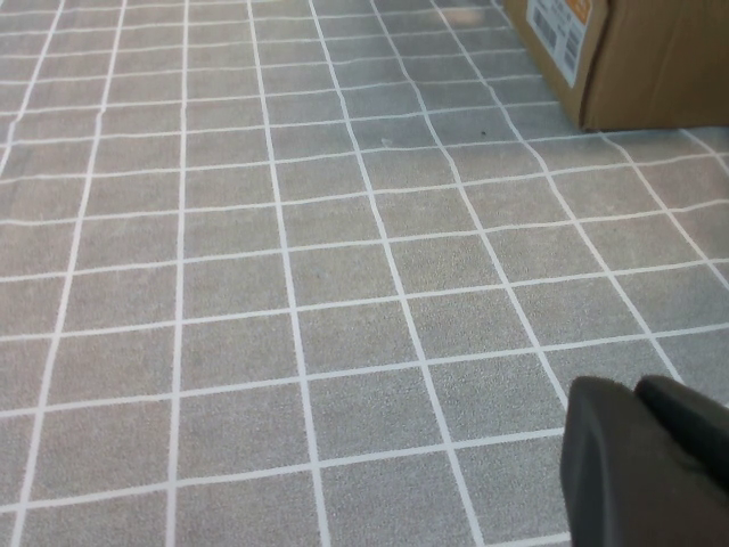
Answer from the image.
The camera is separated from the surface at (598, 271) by 31.8 centimeters.
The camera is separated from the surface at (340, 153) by 38.9 centimeters.
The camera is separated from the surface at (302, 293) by 30.6 centimeters.
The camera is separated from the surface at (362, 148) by 39.3 centimeters.
